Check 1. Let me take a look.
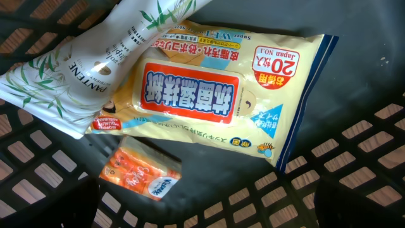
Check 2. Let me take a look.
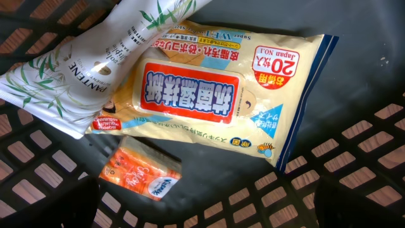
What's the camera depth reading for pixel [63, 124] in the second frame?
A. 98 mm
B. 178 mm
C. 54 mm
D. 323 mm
B.
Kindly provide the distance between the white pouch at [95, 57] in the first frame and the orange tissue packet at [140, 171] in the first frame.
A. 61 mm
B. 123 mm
B.
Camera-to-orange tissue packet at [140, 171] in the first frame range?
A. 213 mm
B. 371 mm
A.
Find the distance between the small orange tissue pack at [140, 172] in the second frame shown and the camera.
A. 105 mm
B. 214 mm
B.
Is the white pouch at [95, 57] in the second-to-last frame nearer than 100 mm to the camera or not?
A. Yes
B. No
B.
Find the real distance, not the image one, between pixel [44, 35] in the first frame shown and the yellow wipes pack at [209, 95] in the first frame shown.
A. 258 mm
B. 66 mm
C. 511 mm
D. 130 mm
D.
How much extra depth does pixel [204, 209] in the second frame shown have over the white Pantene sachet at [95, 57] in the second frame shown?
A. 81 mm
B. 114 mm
B.
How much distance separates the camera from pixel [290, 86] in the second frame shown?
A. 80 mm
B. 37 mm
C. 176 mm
C.
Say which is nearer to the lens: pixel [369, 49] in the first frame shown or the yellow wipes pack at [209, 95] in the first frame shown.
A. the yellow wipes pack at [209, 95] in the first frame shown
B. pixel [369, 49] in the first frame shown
A.
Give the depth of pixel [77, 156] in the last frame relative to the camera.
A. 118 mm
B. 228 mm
B.
